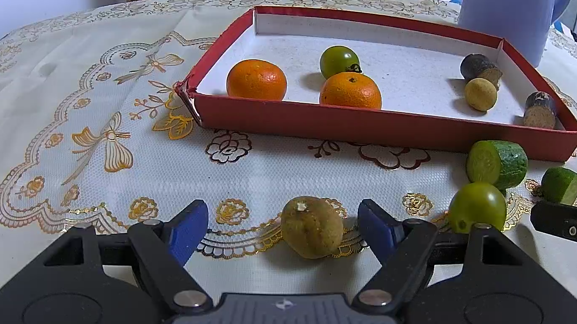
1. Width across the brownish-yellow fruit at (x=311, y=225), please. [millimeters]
28 mm
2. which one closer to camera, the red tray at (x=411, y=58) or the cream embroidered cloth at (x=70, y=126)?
the cream embroidered cloth
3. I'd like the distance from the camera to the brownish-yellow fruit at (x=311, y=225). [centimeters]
13.1 cm
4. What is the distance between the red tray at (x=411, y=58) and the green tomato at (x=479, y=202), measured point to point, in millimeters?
222 mm
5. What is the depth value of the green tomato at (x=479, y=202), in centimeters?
13.6 cm
